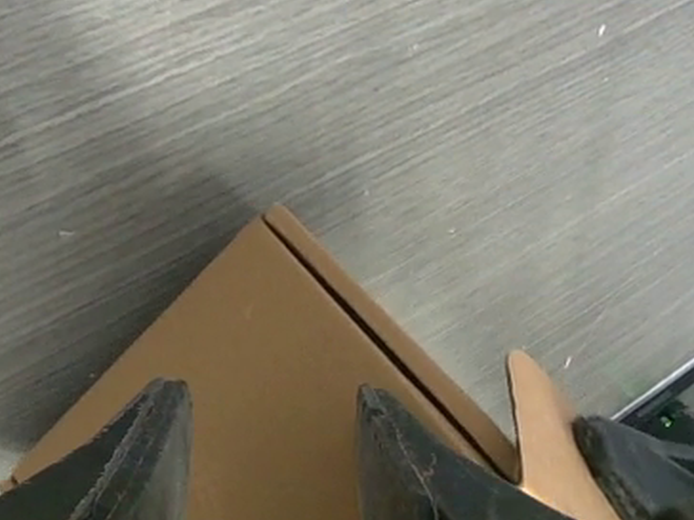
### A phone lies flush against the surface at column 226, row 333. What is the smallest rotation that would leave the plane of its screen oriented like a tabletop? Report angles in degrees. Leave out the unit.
86

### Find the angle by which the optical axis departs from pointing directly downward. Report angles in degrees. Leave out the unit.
50

